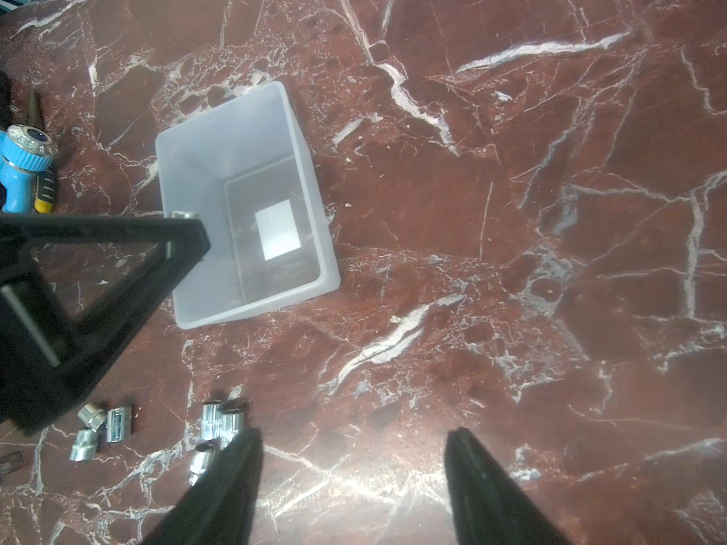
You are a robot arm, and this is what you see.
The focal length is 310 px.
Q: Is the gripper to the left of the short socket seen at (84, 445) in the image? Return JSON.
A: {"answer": false}
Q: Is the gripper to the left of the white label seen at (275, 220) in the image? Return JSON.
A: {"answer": false}
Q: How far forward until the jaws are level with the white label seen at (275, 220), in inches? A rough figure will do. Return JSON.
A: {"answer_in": 8}
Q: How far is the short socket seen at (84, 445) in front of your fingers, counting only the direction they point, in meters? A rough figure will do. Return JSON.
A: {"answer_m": 0.12}
